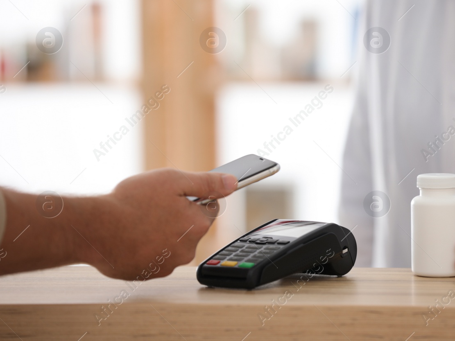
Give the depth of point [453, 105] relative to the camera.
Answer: Looking through the camera, point [453, 105] is about 51.2 inches away.
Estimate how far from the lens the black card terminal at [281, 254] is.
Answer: From where the picture was taken, the black card terminal at [281, 254] is about 33.3 inches away.
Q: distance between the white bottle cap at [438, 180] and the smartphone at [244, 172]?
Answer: The distance from the white bottle cap at [438, 180] to the smartphone at [244, 172] is 7.6 inches.
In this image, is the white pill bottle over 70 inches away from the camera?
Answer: nope
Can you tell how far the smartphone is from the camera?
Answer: In camera coordinates, the smartphone has a depth of 35.5 inches.
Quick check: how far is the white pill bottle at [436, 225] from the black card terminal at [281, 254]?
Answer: In the real scene, the white pill bottle at [436, 225] and the black card terminal at [281, 254] are separated by 6.2 inches, point to point.
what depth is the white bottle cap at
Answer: The distance between the lens and the white bottle cap is 34.4 inches.
